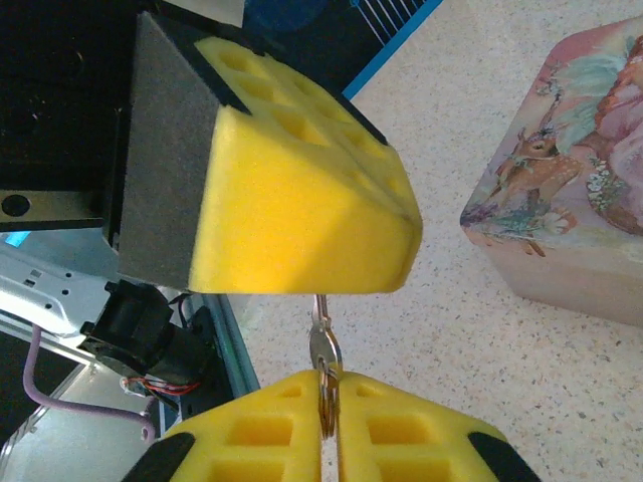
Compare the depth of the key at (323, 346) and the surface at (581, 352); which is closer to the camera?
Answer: The key at (323, 346).
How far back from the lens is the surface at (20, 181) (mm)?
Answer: About 100 mm.
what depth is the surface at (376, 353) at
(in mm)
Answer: About 341 mm.
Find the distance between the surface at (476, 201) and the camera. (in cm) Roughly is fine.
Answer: About 25 cm.
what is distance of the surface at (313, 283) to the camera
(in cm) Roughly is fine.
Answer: About 7 cm.
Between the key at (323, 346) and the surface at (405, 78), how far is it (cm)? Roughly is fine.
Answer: About 59 cm.
